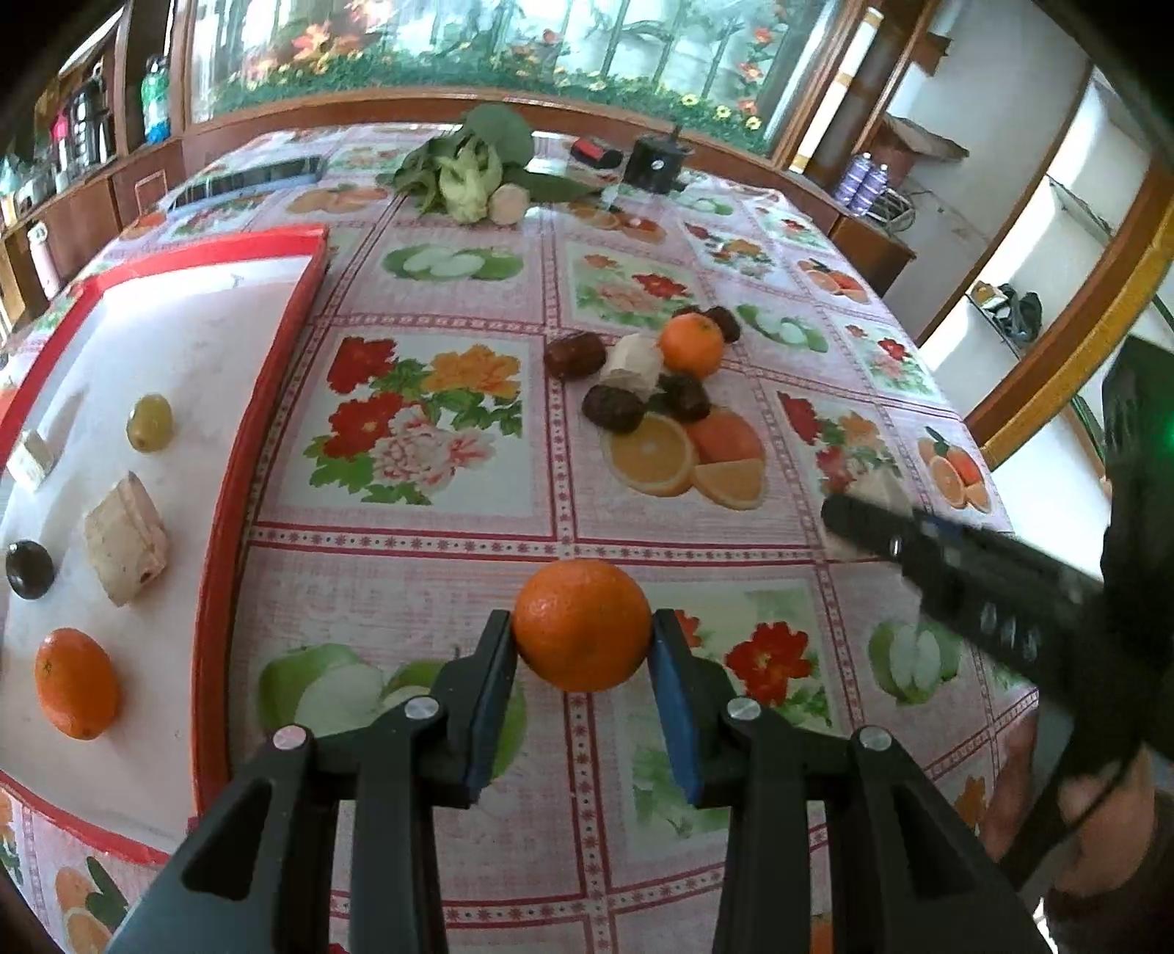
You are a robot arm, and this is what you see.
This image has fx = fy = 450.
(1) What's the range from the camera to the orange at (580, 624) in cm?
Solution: The orange at (580, 624) sits about 10.0 centimeters away.
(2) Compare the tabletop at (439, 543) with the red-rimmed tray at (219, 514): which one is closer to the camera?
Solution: The red-rimmed tray is closer.
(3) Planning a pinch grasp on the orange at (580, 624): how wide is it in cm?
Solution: About 3.4 centimeters.
